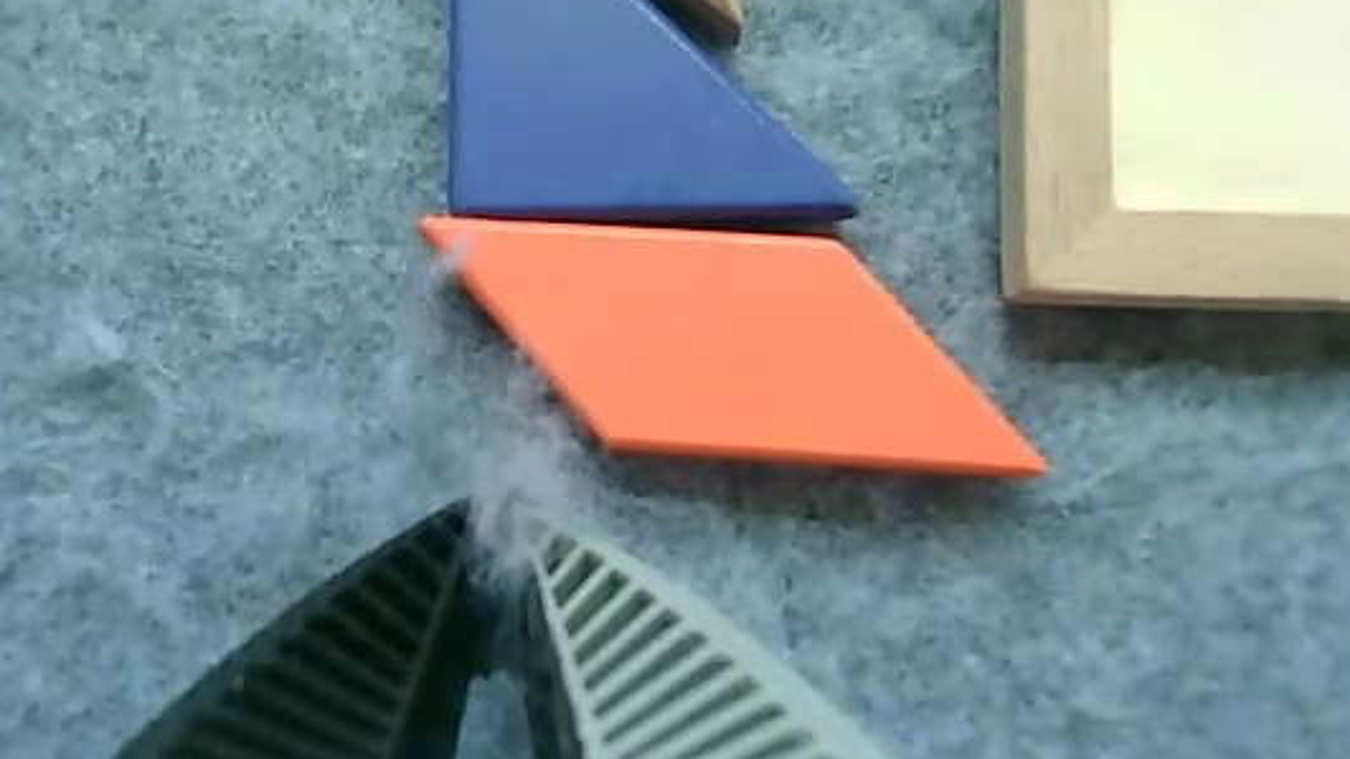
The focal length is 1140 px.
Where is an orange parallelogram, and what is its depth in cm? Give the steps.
Pixel: (734, 351)
Edge pixels: (725, 458), (741, 233)
Apparent size = √((741 - 725)² + (458 - 233)²) = 226 px
Actual size ≈ 2.5 cm
Distance from the camera = focal length · actual size / apparent size = 1140 · 2.5 / 226 = 12.6 cm
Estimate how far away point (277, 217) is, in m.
0.140
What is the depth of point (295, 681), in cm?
9.8
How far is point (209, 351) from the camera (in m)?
0.138
